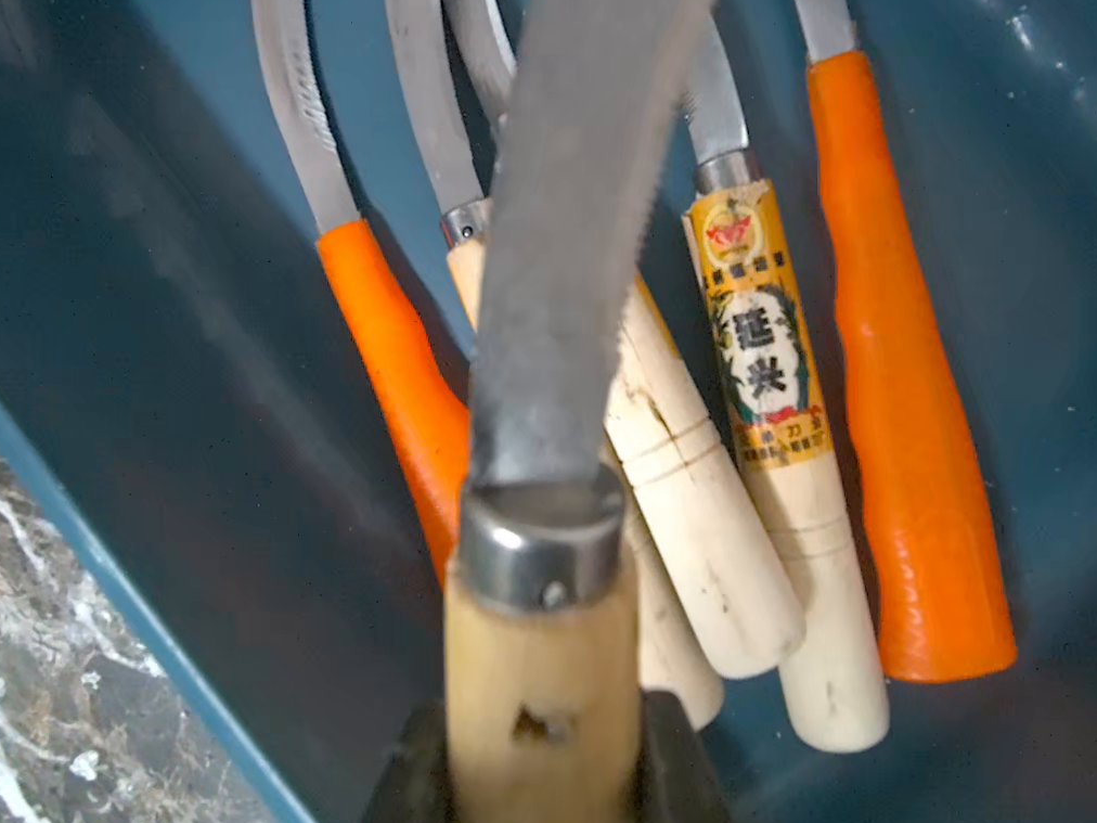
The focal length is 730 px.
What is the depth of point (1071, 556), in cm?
17.7
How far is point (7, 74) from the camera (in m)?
0.208
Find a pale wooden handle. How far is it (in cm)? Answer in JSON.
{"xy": [572, 801], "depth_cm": 6.9}
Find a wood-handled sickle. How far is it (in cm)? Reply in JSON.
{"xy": [507, 711], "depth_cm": 6.6}
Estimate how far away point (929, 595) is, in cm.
17.0
